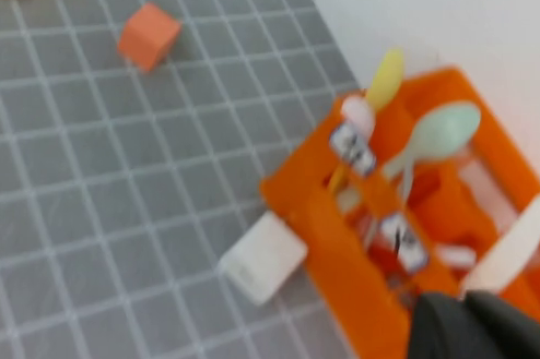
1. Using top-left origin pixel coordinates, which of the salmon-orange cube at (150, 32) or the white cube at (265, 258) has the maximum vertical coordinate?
The white cube
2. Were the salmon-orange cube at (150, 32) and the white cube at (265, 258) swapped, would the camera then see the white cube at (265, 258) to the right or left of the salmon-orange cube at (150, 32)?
Left
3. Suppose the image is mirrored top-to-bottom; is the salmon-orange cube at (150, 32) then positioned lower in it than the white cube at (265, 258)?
Yes
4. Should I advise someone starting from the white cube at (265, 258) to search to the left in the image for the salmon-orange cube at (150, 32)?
Yes
